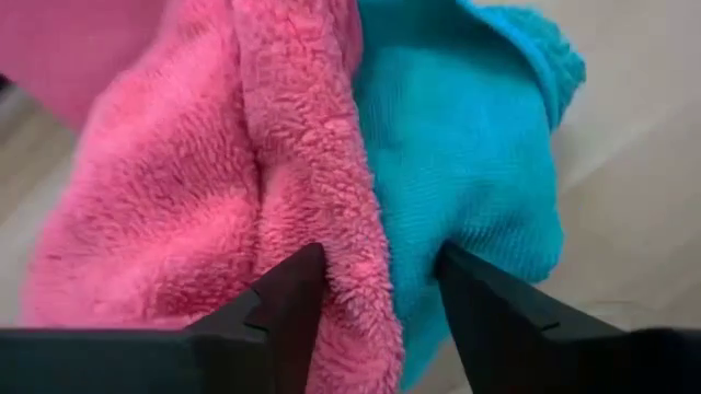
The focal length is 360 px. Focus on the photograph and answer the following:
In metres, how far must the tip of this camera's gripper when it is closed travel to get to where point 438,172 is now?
0.03

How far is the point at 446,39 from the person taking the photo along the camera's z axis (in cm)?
12.4

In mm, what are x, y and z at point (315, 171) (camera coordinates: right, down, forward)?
(-11, -9, 106)

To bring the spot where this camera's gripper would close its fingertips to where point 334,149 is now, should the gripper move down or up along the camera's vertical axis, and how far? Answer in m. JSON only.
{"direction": "up", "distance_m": 0.034}

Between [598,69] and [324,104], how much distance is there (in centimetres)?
11.4

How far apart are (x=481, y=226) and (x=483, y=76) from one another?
0.05m

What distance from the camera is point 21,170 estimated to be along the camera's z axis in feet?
0.55

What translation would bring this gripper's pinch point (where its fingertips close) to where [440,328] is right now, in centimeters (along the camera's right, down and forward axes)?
(2.0, 2.6, 1.3)

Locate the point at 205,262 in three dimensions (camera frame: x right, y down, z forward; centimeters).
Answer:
(-4.5, 1.9, 10.7)

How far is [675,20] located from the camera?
13.5 centimetres

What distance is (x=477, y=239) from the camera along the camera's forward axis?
110 millimetres

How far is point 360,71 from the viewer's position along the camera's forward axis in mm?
129

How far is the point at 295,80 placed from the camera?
107 millimetres

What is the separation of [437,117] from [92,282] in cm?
12.4

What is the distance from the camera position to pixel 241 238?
0.11 m

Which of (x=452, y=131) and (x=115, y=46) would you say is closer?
(x=452, y=131)

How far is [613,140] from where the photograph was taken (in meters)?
0.14

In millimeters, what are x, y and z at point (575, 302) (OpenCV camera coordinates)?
(98, 45, 154)

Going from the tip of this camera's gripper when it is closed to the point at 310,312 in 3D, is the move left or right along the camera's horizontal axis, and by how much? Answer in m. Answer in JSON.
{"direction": "left", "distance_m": 0.020}

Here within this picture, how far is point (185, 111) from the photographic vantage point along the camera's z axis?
0.12 meters

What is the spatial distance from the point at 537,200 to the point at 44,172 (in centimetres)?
21.3

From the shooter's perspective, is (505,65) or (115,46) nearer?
(505,65)

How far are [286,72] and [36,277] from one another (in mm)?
108

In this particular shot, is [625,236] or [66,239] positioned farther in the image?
[625,236]

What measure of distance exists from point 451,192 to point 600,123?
0.277 ft
